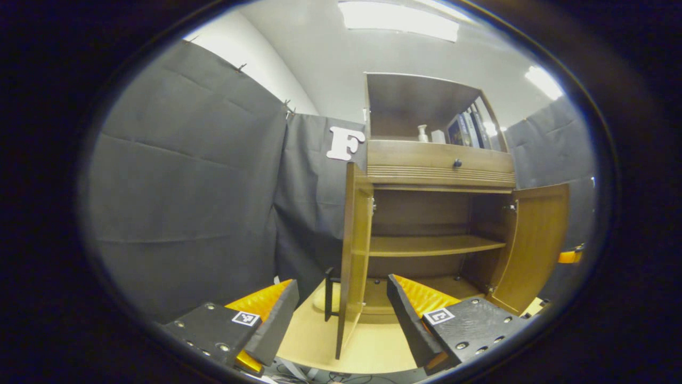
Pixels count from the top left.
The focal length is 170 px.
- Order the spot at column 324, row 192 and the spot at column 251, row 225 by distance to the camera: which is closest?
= spot at column 251, row 225
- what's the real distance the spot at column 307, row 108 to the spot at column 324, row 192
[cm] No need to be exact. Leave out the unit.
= 203
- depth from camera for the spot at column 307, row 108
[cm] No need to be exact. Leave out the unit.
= 234
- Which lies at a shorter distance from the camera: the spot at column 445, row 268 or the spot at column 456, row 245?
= spot at column 456, row 245
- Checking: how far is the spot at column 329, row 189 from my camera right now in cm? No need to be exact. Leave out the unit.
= 107
